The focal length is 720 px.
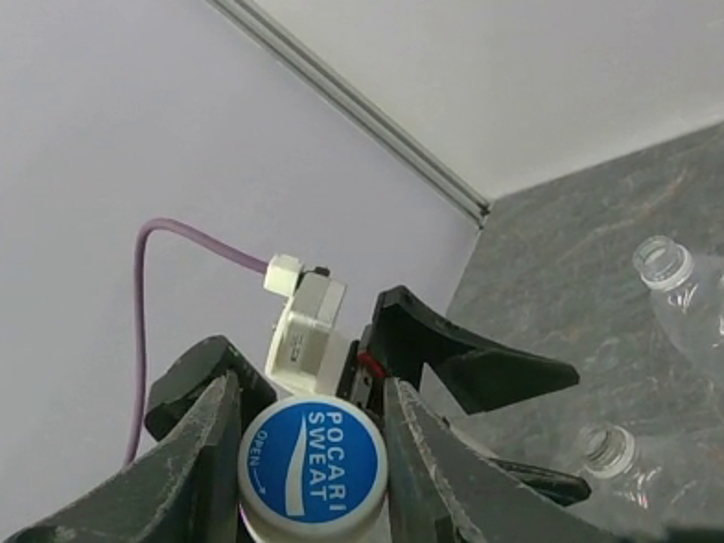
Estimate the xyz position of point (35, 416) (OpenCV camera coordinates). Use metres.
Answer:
(-0.376, 0.168, 0.804)

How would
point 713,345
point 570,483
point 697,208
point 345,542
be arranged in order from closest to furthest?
point 345,542, point 570,483, point 713,345, point 697,208

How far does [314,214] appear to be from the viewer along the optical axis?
1.039 metres

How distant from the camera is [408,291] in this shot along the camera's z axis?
0.453 m

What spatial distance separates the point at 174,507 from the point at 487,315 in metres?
0.891

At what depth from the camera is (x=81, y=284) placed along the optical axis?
85.5 centimetres

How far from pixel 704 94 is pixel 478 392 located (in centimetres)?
54.9

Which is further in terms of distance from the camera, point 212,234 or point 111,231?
point 212,234

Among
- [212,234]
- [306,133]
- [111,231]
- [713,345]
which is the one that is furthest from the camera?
[306,133]

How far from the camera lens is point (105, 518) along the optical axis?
7.8cm

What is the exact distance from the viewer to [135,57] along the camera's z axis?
0.934 metres

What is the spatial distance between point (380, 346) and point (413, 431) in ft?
1.011

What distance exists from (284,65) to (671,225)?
1.882ft

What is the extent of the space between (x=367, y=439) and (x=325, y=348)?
249 mm

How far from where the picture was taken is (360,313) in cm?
105.1

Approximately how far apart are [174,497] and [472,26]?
88.0 cm

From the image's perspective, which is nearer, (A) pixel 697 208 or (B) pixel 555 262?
(A) pixel 697 208

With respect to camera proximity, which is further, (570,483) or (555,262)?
(555,262)

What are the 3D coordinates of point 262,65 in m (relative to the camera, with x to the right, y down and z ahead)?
(-0.142, -0.293, 1.030)

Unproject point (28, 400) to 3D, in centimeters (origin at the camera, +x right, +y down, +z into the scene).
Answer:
(-38.3, 14.8, 80.2)

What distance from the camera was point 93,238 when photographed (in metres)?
0.870

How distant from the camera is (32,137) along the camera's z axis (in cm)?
85.0

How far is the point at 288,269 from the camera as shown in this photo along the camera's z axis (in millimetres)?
383
